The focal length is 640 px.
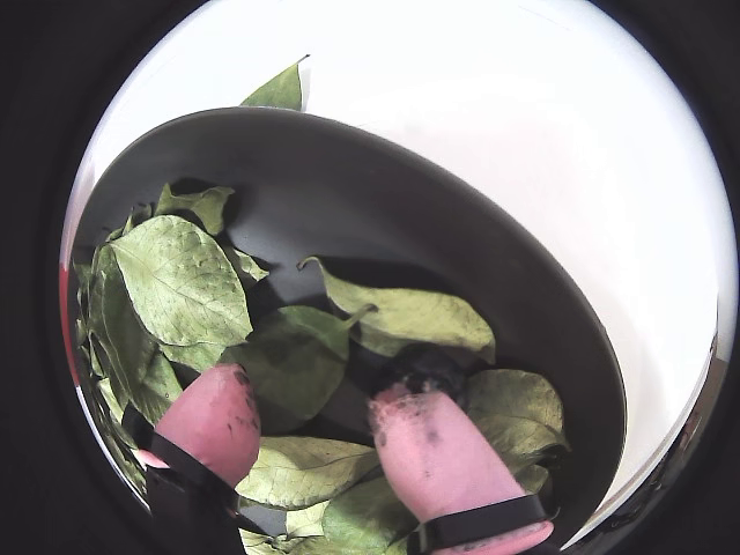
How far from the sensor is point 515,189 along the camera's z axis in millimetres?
136

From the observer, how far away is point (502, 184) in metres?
0.136

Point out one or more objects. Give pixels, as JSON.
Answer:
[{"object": "bowl", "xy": [382, 184]}, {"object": "leaves", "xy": [179, 279]}]

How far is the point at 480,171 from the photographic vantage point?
0.447ft
